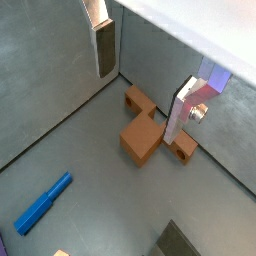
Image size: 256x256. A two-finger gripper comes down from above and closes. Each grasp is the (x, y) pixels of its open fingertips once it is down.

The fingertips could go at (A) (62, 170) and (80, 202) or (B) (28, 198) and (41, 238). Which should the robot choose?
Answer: B

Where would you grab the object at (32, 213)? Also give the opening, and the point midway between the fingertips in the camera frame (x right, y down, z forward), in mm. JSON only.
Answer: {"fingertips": [[45, 190], [54, 212]], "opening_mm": 38, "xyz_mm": [-135, 97, 279]}

